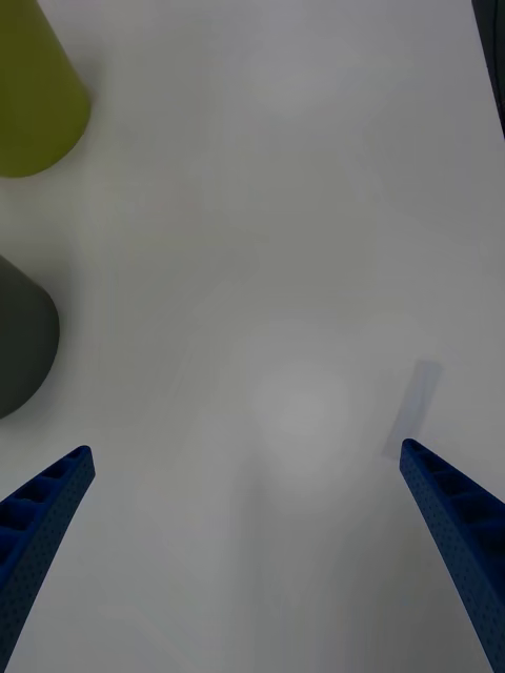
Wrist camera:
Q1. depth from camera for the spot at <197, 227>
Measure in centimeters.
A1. Around 42.1 cm.

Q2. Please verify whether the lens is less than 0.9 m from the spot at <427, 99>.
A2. Yes.

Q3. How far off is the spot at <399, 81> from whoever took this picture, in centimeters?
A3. Around 42.7 cm.

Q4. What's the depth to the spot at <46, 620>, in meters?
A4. Around 0.331 m.

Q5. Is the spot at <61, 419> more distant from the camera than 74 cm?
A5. No.

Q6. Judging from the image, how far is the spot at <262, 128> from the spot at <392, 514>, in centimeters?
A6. Around 39.2 cm.

